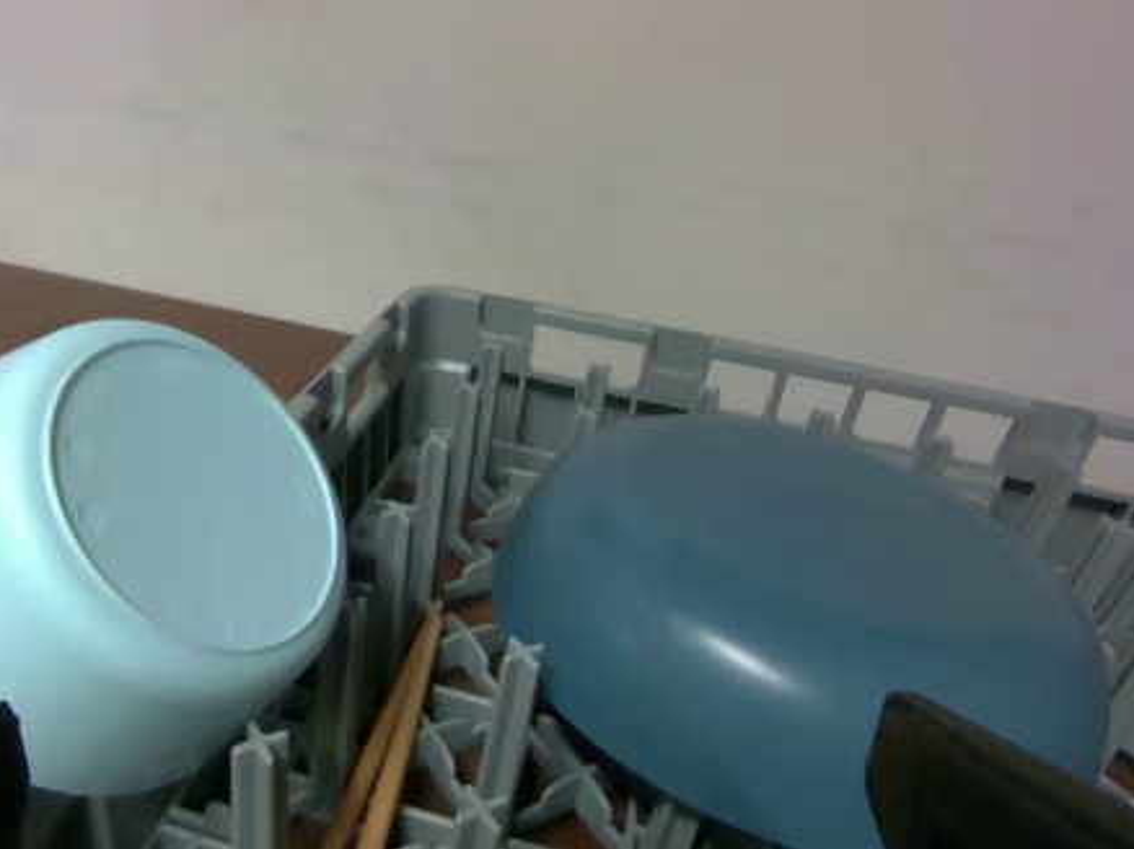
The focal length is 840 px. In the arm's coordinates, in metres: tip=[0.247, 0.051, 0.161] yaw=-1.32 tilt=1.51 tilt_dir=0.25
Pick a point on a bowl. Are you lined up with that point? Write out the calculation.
Bowl: pixel (102, 560)
Spot straight below the gripper: below the image
Error right in the image: about -0.067 m
Error up in the image: about 0.071 m
Image right, in the arm's axes = (cos(yaw), sin(yaw)) = (cos(-1.32), sin(-1.32)) = (0.248, -0.969)
Image up, in the arm's axes = (-sin(yaw), cos(yaw)) = (0.969, 0.248)
Move = error right * image right + error up * image up = -0.067 * (0.248, -0.969) + 0.071 * (0.969, 0.248) = (0.052, 0.083) m
Goal = tip + move = (0.247, 0.051) + (0.052, 0.083) = (0.299, 0.134) m
Length of the move = sqrt(0.052^2 + 0.083^2) = 0.098 m
Lined up (within 0.02 m)? 0.098 >= 0.02, so no
